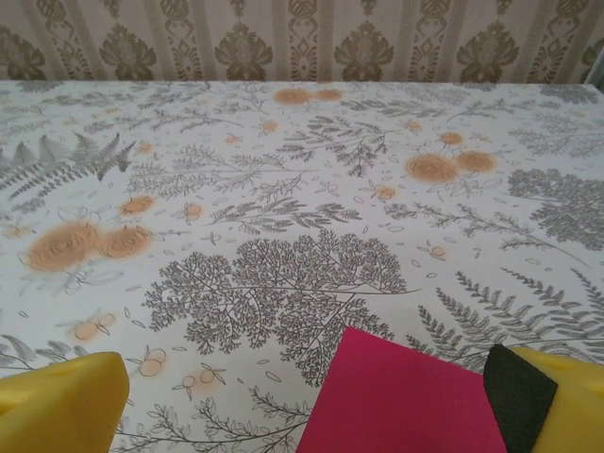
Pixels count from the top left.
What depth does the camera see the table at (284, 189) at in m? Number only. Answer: 0.291
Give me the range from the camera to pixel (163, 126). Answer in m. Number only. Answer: 0.364
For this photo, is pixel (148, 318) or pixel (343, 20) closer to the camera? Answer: pixel (148, 318)
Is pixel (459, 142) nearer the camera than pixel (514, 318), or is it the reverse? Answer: pixel (514, 318)
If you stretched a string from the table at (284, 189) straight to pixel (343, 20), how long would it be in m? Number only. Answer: 0.230
